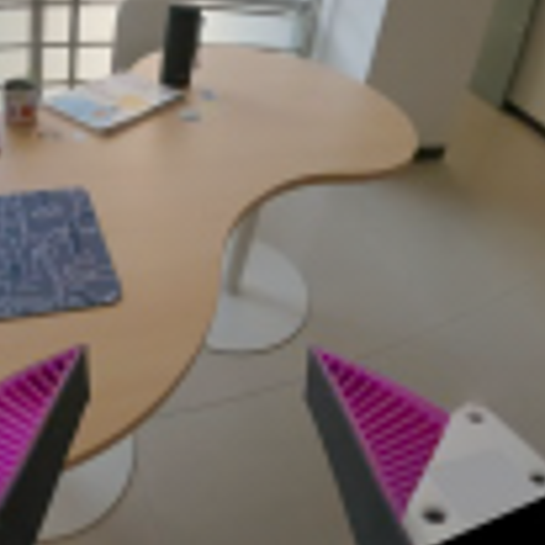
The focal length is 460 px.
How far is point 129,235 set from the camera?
2.114ft

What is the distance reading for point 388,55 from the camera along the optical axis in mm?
2219

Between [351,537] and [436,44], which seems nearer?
[351,537]

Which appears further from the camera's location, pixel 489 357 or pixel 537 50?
pixel 537 50

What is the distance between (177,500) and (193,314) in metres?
0.784

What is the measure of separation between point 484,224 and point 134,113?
2.214m

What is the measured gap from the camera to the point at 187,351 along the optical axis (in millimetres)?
529

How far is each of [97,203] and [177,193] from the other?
0.137 metres

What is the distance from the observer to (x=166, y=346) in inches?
20.72

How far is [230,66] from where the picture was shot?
127.3cm

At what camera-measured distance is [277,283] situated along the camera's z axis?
1.746m

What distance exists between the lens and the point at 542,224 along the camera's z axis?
2.702 metres

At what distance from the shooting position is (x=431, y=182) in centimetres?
272.3

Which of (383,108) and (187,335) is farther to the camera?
(383,108)

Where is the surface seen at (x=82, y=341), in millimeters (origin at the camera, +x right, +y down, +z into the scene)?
(-212, 85, 496)

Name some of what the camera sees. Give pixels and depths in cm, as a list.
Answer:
- door (515, 18): 391.8 cm
- black upright box (182, 44): 100.3 cm
- cup (18, 103): 74.2 cm
- curved wooden table (240, 166): 85.6 cm

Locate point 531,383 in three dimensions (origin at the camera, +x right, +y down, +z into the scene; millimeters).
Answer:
(1087, 508, 1654)

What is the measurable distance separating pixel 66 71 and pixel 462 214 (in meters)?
2.306
